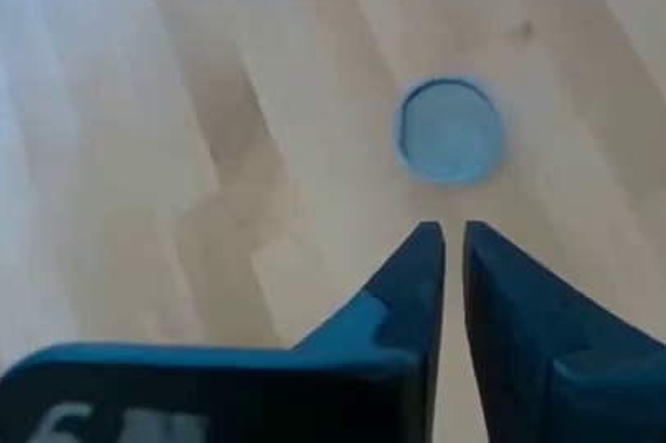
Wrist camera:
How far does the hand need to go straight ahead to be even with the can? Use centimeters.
23.1 cm.

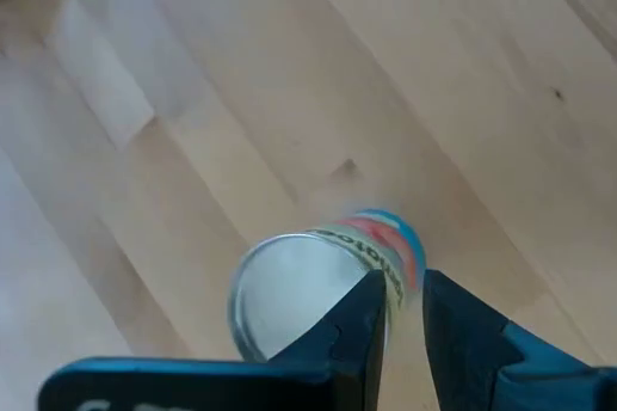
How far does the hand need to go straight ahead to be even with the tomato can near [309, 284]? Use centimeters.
3.2 cm.

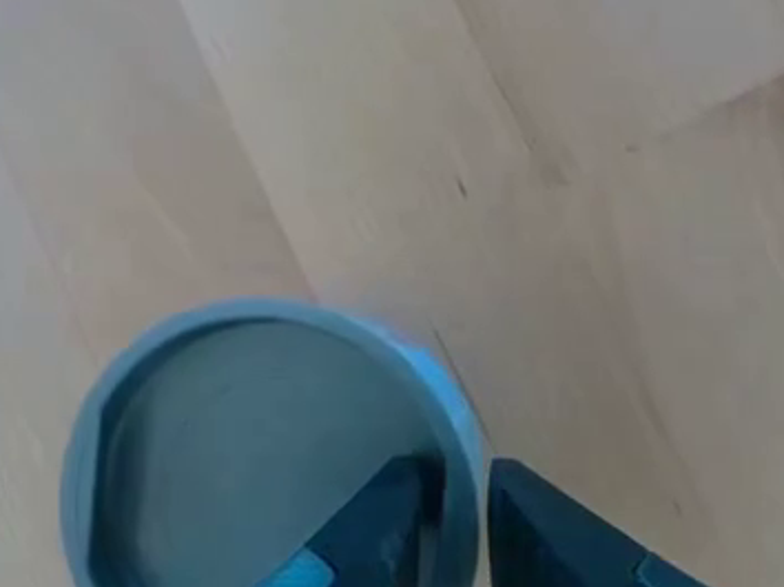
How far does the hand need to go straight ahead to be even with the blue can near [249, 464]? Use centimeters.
1.6 cm.

